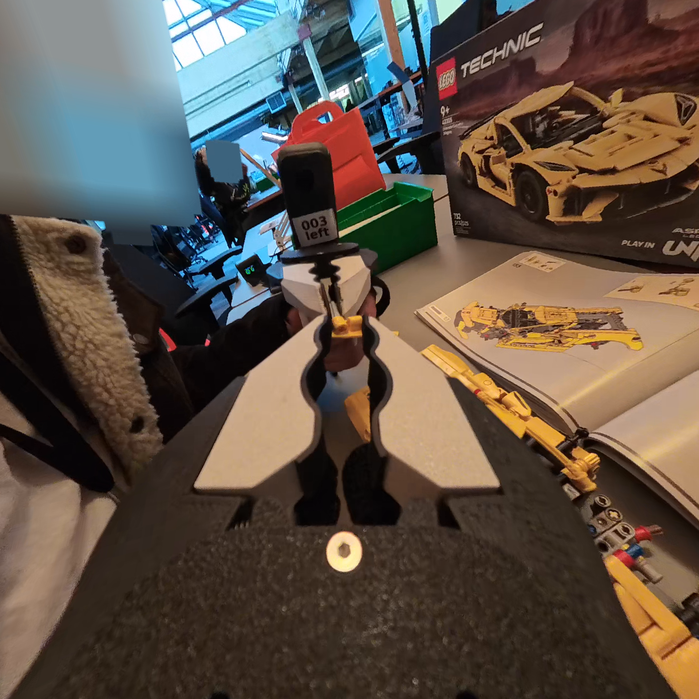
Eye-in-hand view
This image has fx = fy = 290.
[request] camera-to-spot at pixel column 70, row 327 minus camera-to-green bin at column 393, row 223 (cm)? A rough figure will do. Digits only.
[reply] -32
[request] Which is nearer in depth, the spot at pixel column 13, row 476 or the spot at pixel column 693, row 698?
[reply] spot at pixel column 693, row 698
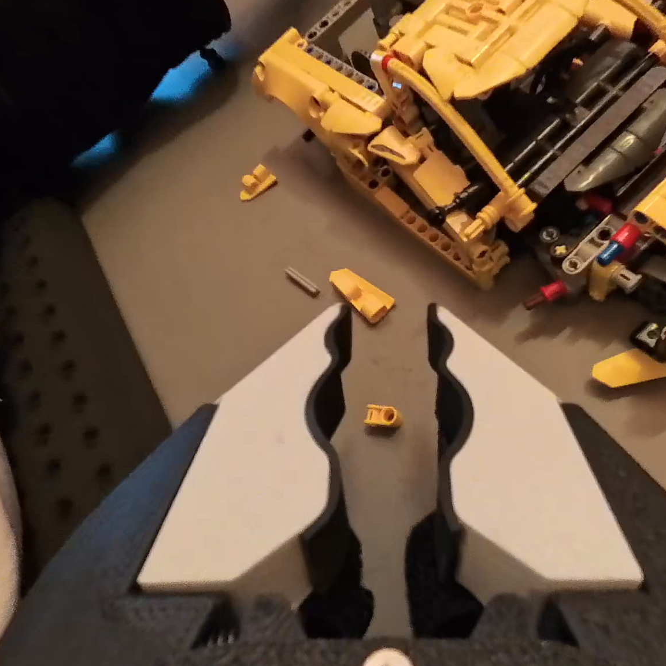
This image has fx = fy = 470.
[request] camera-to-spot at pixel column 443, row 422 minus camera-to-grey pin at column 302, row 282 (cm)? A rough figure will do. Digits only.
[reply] -13
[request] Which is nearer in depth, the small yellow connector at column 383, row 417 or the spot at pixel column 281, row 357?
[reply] spot at pixel column 281, row 357
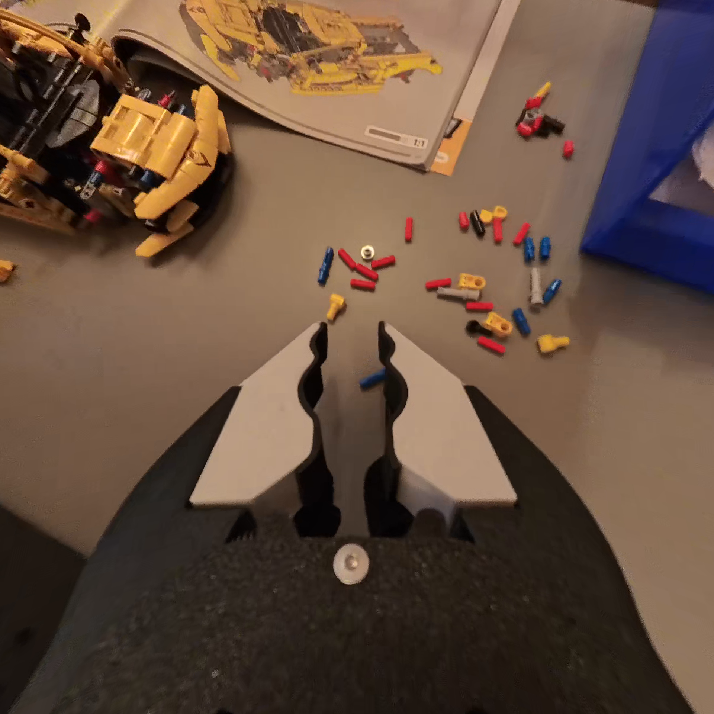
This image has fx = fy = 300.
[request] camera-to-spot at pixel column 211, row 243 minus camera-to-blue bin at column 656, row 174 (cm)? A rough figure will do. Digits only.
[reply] 8
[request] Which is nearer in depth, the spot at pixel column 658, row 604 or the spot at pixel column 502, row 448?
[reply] spot at pixel column 502, row 448
